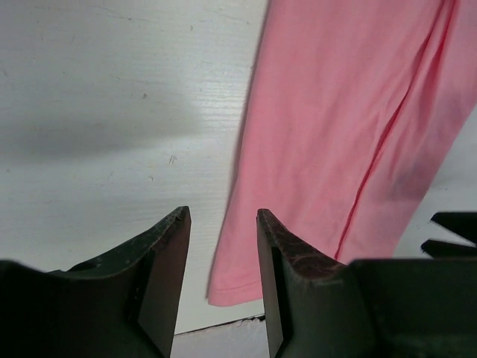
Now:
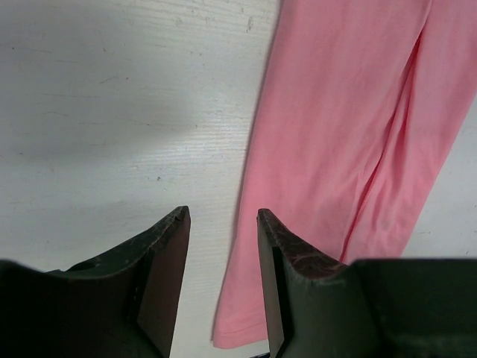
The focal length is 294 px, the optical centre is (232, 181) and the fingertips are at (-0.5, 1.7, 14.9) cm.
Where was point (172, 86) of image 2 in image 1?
out of view
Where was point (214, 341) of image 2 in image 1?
[209, 298]
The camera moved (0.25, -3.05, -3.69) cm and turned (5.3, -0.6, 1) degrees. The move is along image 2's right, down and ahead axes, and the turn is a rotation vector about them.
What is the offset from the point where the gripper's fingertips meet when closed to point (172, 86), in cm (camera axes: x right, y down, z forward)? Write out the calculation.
Same point in image 1: out of view, so can't triangulate
Estimated depth ≈ 18.4 cm
Right of the camera = (x - centre x) · depth / focal length = (172 - 232) · 18.4 / 294 = -3.8 cm
Down from the camera = (y - centre y) · depth / focal length = (86 - 181) · 18.4 / 294 = -5.9 cm
From the fingertips = (right, down, depth) - fingertips = (-3.8, -5.9, 18.4) - (-0.5, 1.7, 14.9) = (-3.3, -7.6, 3.5) cm
Would the fingertips close on that exact spot? no
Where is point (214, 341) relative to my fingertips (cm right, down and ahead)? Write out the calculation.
Same point in image 1: (209, 298)
Lens distortion: small, but the parallax is too slight for a reliable depth
Estimated depth ≈ 30.7 cm
Right of the camera = (x - centre x) · depth / focal length = (214 - 232) · 30.7 / 294 = -1.9 cm
Down from the camera = (y - centre y) · depth / focal length = (341 - 181) · 30.7 / 294 = 16.7 cm
From the fingertips = (right, down, depth) - fingertips = (-1.9, 16.7, 30.7) - (-0.5, 1.7, 14.9) = (-1.4, 15.0, 15.8) cm
Would the fingertips close on that exact spot? no
